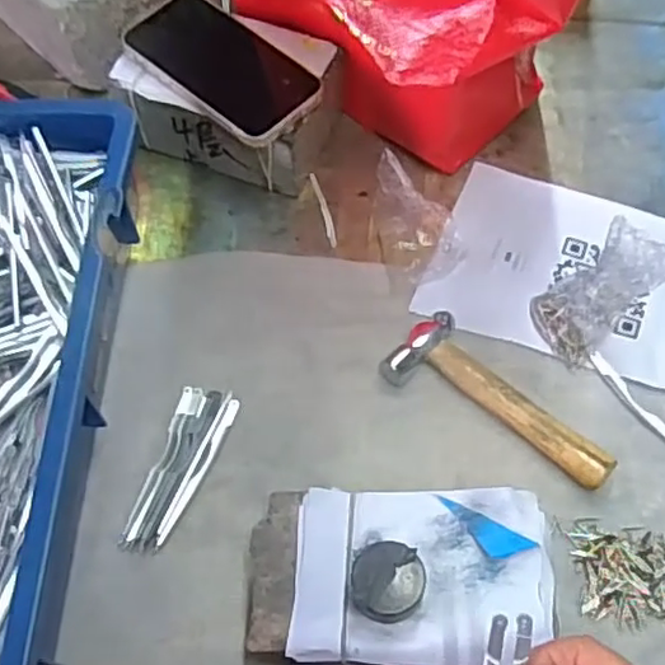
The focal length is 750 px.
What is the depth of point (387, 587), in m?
0.388
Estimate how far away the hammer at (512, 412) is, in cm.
49.1
